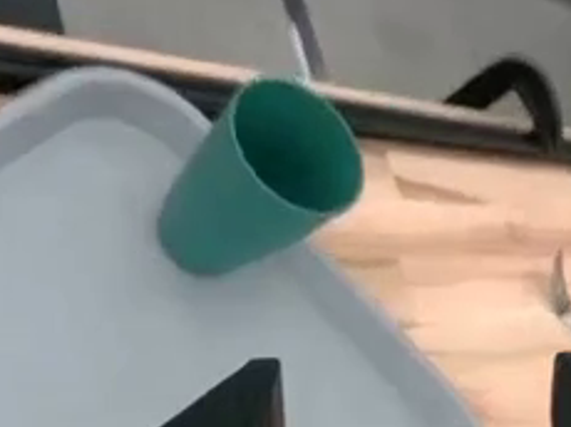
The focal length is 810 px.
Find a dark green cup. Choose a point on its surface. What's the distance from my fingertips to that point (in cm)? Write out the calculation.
Where the fingertips would meet: pixel (417, 392), depth ≈ 11.0 cm
Dark green cup: pixel (254, 197), depth ≈ 37.4 cm
Forward = object depth - fingertip depth = 37.4 - 11.0 = 26.4 cm
Right of the fingertips ≈ -5.1 cm
Down from the fingertips ≈ -4.4 cm
Straight-line distance = √(forward² + right² + down²) = √(26.4² + (-5.1)² + (-4.4)²) = 27.2 cm
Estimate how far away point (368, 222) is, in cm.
56.4
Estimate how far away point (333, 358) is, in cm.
48.7
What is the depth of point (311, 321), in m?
0.49
